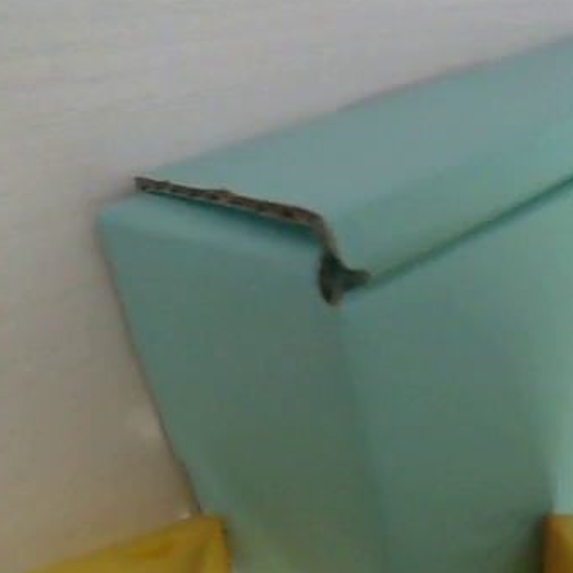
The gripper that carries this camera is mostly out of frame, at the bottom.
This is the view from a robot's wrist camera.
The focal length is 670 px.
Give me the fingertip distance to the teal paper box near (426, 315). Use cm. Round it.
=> 5 cm.
